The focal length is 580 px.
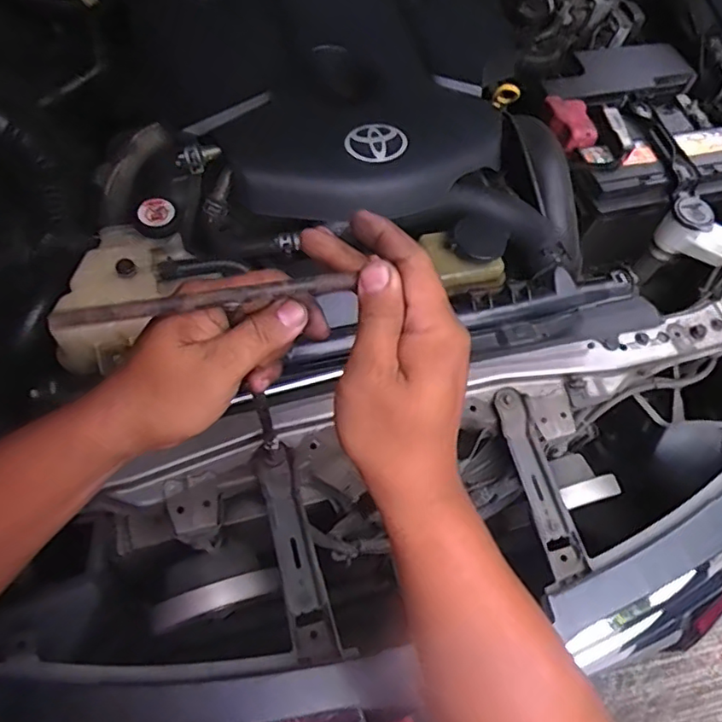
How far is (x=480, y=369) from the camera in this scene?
0.652 metres

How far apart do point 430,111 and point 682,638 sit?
0.730m

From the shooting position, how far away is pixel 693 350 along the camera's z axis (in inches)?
27.31

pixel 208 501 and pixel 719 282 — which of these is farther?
pixel 719 282

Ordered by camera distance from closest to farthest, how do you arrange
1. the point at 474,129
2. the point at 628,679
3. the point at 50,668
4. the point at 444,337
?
the point at 444,337
the point at 50,668
the point at 474,129
the point at 628,679

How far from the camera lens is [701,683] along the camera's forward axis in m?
1.477

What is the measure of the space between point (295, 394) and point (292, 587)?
0.620 feet

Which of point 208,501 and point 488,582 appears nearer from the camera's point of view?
point 488,582

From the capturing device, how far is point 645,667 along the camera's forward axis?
149.2cm

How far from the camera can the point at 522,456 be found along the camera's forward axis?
2.074 feet

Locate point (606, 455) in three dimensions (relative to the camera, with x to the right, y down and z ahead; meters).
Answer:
(0.347, 0.133, 0.823)

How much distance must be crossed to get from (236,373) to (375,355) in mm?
80

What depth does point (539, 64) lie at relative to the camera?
3.104 feet

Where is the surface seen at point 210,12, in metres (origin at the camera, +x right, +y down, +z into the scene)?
(-0.264, -0.612, 1.022)

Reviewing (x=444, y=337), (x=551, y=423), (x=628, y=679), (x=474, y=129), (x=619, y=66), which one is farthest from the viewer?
(x=628, y=679)

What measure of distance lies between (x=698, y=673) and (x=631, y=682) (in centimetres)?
18.2

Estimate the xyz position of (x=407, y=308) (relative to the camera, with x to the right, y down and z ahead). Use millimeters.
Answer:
(24, -28, 306)

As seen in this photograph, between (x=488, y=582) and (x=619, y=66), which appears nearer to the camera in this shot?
(x=488, y=582)

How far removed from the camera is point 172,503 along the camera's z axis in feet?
1.843

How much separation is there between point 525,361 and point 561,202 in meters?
0.252

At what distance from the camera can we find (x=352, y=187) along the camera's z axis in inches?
26.68

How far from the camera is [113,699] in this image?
493 mm

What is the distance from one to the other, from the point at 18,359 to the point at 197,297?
1.660ft
